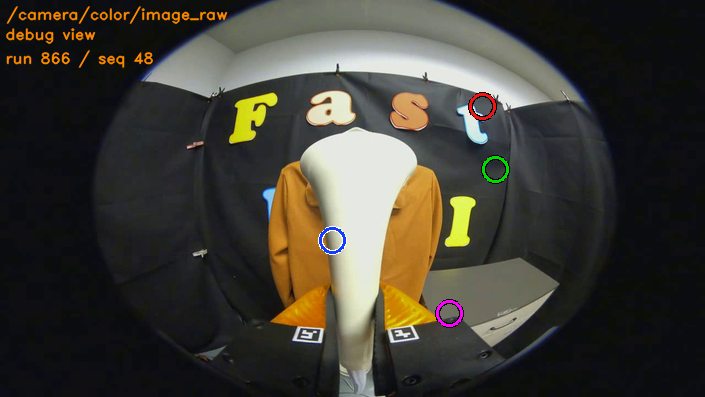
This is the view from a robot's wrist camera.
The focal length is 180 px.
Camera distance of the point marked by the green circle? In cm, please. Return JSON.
{"answer_cm": 78.7}
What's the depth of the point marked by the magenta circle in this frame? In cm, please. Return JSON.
{"answer_cm": 31.8}
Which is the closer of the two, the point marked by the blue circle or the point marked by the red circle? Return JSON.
{"answer": "point marked by the blue circle"}
